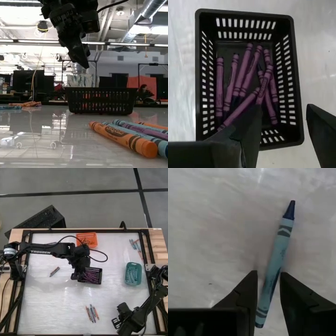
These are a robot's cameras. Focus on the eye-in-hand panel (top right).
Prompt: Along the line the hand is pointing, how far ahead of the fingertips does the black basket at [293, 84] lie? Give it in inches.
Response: 3.0 inches.

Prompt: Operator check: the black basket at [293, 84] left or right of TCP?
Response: Right.

